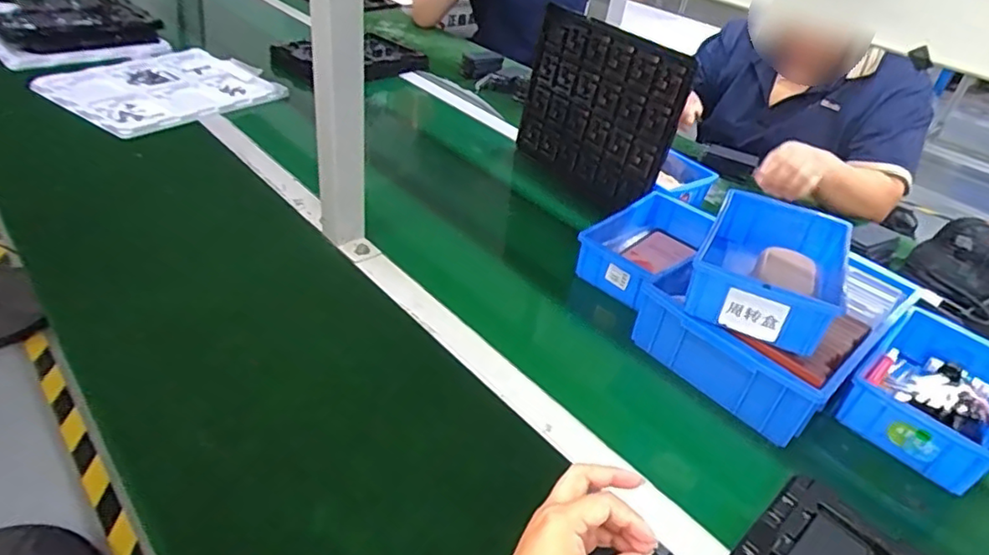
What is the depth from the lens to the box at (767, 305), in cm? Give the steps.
Edge pixels: (692, 260), (845, 311)
True span across the line of sight ≈ 17.0 cm
Apparent span = √((845 − 692)² + (311 − 260)²) = 161 px
Focal length ≈ 590 px
Depth = focal length × true span ÷ apparent span = 590 × 17.0 ÷ 161 = 62.3 cm
